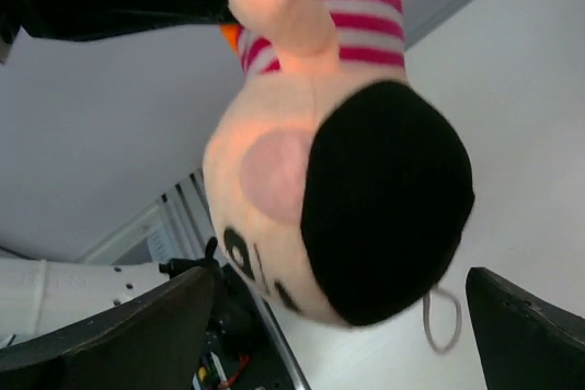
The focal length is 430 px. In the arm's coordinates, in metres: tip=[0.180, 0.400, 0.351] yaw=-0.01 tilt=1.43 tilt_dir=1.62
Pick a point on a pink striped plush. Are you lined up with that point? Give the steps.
Pink striped plush: pixel (365, 9)
Spot straight below the gripper: (338, 276)
Gap right in the picture: about 0.023 m
Gap up in the picture: about 0.089 m
Picture right, in the arm's axes = (cos(yaw), sin(yaw)) = (cos(-0.01), sin(-0.01)) = (1.000, -0.010)
Picture up, in the arm's axes = (-sin(yaw), cos(yaw)) = (0.010, 1.000)
Move = gap right * picture right + gap up * picture up = 0.023 * (1.000, -0.010) + 0.089 * (0.010, 1.000) = (0.024, 0.089) m
New position = tip + move = (0.180, 0.400) + (0.024, 0.089) = (0.204, 0.489) m
Distance to move = sqrt(0.024^2 + 0.089^2) = 0.092 m
Lined up (within 0.02 m)? 0.092 >= 0.02, so no
